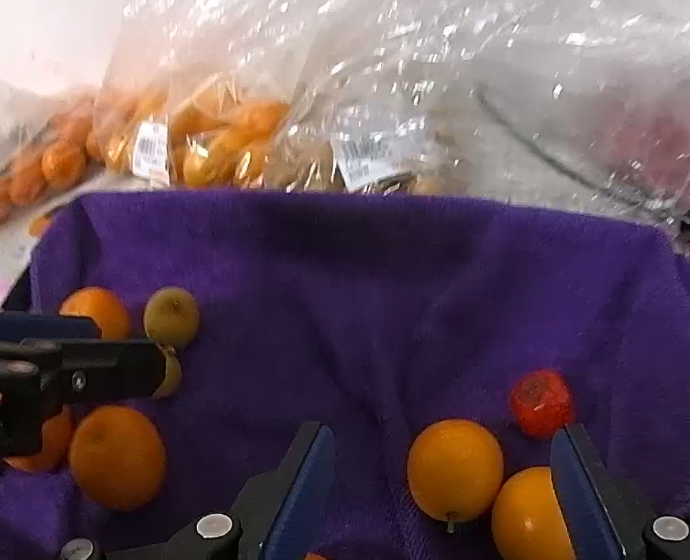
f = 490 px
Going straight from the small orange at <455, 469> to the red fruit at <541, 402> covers 39mm.
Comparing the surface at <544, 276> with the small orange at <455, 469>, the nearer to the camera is the small orange at <455, 469>.
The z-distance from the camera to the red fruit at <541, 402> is 149mm.
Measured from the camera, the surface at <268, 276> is 233mm away.
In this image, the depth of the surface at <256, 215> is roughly 234mm.
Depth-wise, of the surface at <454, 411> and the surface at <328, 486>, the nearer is the surface at <328, 486>.
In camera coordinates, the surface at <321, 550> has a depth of 148mm.
